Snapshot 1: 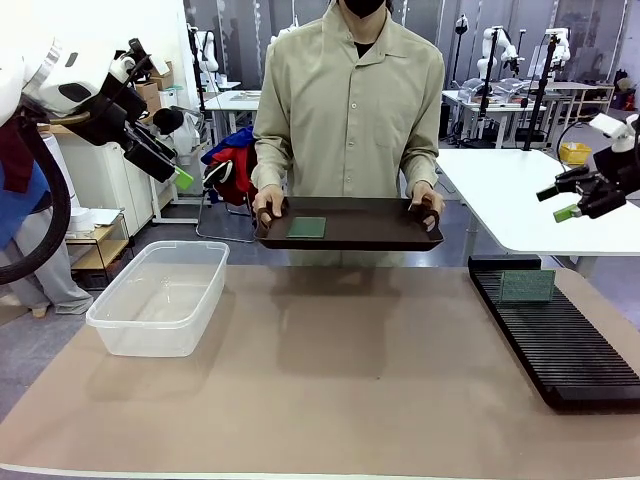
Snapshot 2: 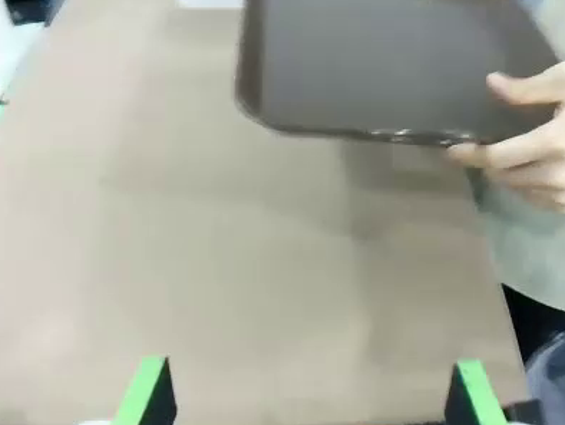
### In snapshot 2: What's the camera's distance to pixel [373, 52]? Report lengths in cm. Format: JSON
{"answer_cm": 40.7}

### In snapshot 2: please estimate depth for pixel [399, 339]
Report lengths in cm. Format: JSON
{"answer_cm": 44.4}

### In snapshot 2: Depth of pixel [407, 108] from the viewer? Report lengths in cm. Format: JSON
{"answer_cm": 36.2}

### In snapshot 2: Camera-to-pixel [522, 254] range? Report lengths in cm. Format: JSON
{"answer_cm": 56.5}

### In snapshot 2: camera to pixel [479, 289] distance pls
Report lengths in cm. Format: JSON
{"answer_cm": 47.6}

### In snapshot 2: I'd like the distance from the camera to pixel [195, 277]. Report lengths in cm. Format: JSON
{"answer_cm": 47.9}

